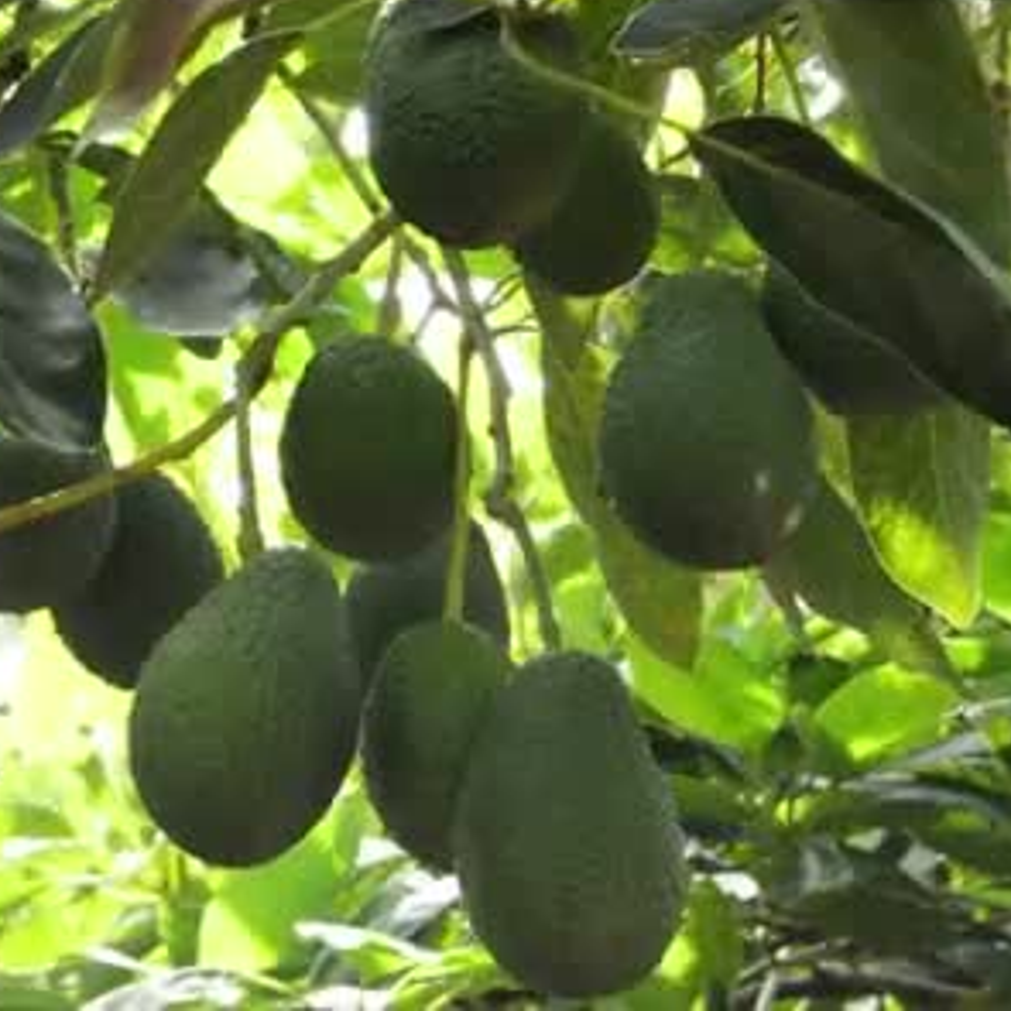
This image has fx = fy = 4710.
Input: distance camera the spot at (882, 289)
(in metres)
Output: 1.222 m
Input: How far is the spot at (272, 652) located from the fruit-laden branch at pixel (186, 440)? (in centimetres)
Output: 7.9 cm
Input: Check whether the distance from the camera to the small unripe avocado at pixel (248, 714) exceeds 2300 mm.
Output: No
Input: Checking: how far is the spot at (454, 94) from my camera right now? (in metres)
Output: 1.275 m
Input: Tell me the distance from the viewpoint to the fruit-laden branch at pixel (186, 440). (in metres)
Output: 1.438 m
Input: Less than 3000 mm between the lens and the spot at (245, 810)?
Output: Yes
